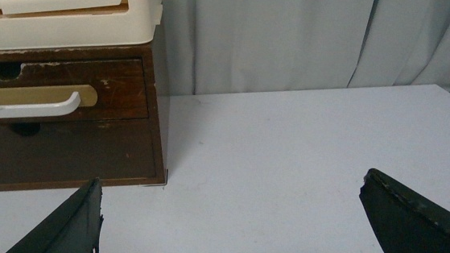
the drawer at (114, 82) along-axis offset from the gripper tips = 267 millimeters.
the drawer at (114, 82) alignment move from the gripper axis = Left: 101 millimeters, then down: 93 millimeters.
